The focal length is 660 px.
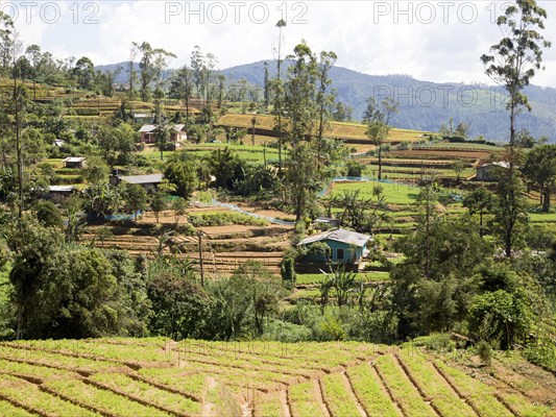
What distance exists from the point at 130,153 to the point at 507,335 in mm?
46122

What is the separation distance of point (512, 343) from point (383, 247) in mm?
22448

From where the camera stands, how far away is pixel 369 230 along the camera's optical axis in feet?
154

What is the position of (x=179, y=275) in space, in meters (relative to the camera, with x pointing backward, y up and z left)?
(-28.64, -2.93, 4.28)

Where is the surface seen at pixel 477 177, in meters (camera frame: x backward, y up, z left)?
(-64.27, 2.99, -19.35)

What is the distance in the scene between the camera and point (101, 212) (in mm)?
45427

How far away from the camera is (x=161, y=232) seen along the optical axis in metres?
43.4

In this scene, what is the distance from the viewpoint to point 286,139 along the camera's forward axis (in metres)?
61.2

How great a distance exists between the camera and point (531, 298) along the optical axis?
78.0 feet

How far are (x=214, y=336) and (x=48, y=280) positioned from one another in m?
7.28

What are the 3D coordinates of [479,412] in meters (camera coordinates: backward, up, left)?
(-15.61, -4.81, -4.75)

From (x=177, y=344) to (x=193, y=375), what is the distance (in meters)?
4.61

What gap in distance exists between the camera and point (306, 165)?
48.4 m

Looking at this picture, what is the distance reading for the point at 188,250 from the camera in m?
41.2

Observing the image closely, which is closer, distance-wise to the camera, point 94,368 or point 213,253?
point 94,368

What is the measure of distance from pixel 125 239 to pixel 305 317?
18.9m

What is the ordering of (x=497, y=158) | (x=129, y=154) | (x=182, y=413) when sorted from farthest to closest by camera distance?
(x=129, y=154), (x=497, y=158), (x=182, y=413)

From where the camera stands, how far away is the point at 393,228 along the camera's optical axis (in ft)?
155

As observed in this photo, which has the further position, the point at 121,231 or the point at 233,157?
the point at 233,157

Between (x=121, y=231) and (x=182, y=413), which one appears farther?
(x=121, y=231)

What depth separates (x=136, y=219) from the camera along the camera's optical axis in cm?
4562

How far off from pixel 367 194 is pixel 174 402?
42721 mm

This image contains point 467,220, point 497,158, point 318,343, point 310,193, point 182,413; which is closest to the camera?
point 182,413
